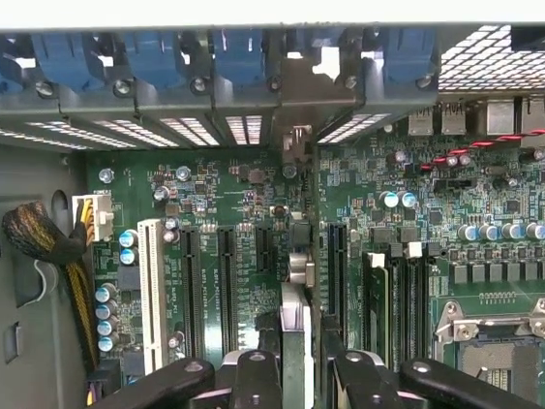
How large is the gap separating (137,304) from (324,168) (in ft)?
0.424

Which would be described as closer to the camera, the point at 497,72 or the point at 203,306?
the point at 497,72

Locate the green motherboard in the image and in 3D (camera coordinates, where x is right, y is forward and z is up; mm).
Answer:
[227,208], at (-25, 212, -2)

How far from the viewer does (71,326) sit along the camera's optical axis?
0.199 meters

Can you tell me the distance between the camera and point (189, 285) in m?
0.212

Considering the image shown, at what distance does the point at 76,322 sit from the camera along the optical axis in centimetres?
20.3

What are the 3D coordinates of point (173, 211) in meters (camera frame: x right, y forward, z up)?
(-0.054, 0.210, -0.004)

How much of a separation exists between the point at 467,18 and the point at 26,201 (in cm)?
17.5

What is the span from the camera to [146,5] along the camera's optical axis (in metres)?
0.060

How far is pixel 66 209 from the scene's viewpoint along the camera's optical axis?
0.199 m

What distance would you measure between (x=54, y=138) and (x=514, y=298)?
0.829 ft

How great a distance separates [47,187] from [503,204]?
244 mm

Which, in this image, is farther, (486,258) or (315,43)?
(486,258)

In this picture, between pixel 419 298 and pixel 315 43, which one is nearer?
pixel 315 43

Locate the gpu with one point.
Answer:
(296,306)

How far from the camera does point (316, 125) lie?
14.1 cm

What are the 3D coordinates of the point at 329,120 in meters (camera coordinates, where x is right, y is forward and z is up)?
(0.020, 0.132, 0.029)

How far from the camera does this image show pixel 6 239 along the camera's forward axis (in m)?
0.151

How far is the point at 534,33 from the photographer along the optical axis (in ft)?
0.265
